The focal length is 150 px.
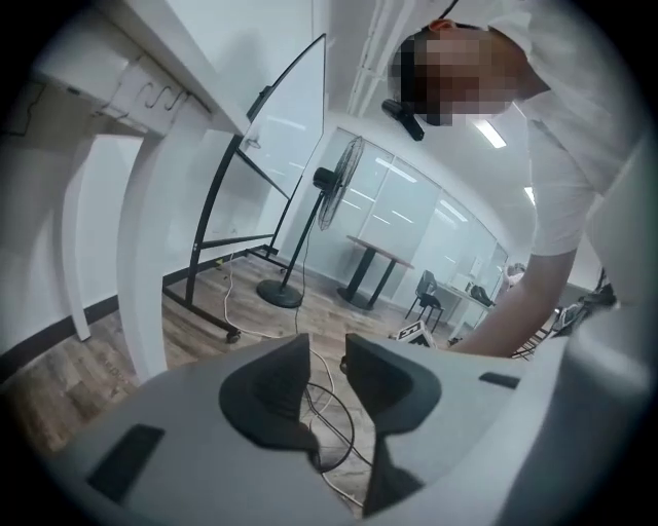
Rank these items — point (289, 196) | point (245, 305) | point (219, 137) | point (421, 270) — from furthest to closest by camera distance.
point (421, 270) > point (289, 196) > point (245, 305) > point (219, 137)

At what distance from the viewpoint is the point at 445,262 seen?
8.840 ft

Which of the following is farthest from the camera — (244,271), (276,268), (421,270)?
(421,270)

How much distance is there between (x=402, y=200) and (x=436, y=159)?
3.871ft

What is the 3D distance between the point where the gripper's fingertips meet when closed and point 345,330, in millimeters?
1232

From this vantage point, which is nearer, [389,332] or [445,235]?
[389,332]

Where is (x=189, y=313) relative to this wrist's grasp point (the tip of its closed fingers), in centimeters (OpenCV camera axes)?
(-73.5, 25.0, 50.3)

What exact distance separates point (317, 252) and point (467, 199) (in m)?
3.302

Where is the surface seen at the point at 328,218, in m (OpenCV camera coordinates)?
(0.002, -0.305, 1.202)

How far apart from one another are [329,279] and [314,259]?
43.4 centimetres

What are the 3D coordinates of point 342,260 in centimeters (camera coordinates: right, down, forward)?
(25.0, 7.0, 260.5)

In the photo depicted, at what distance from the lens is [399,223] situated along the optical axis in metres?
2.517

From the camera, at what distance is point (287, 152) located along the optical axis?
0.986 metres

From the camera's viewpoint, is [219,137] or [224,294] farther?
[224,294]

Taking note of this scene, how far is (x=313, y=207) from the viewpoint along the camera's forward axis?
2402 mm

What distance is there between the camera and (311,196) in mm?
2368

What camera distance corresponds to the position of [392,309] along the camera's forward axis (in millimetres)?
2347

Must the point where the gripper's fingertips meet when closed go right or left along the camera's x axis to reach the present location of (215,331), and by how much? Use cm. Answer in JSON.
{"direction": "left", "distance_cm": 57.3}

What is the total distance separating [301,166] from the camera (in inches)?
58.48

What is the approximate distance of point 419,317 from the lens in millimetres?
2267

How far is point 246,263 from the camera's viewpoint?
1.612 m

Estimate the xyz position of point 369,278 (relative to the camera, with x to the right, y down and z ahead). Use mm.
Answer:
(735, 403, 2652)

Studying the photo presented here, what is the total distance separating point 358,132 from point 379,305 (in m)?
2.932

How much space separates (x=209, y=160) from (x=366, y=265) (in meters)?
1.921

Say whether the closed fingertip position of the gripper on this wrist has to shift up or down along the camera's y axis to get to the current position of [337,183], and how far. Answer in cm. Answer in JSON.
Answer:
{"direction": "up", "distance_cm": 62.3}

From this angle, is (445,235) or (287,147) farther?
(445,235)

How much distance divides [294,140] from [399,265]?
249.6cm
